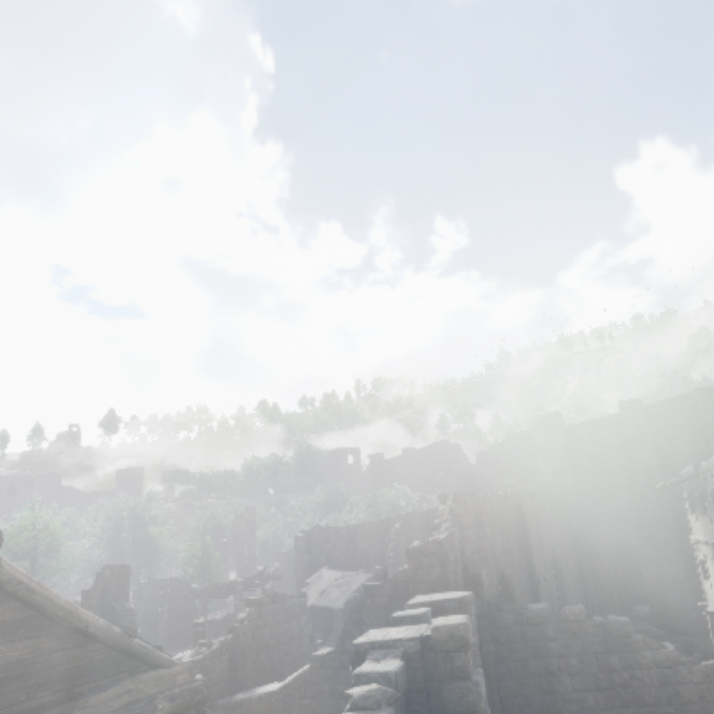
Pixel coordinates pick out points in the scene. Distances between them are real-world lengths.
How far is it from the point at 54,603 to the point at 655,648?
16.1m

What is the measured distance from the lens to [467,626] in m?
10.7

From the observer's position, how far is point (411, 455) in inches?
2577

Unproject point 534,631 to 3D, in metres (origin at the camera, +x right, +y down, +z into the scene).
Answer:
(5.75, 8.74, 18.24)

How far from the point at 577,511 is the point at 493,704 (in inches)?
732

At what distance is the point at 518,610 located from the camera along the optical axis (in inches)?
731

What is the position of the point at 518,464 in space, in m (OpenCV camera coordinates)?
(19.42, 12.82, 66.84)

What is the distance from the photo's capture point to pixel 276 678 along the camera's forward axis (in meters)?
25.1

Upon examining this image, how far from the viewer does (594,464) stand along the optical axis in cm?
3431

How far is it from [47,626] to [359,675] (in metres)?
5.21

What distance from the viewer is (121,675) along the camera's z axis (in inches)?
453

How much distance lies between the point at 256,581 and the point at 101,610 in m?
21.9

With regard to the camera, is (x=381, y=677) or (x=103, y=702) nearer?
(x=381, y=677)

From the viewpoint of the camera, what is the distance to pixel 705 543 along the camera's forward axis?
22508 mm

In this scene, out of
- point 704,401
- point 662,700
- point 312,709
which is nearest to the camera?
point 662,700

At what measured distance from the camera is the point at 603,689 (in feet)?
56.4

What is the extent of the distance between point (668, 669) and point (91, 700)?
50.4ft

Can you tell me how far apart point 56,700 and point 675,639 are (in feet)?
95.6

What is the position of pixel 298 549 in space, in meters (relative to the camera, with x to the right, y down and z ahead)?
(-3.85, 14.11, 44.06)

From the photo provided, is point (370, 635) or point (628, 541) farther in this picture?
point (628, 541)

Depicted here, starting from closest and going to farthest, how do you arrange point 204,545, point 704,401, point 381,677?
point 381,677
point 704,401
point 204,545

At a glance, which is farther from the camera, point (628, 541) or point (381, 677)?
point (628, 541)

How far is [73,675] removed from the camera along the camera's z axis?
10.8 metres
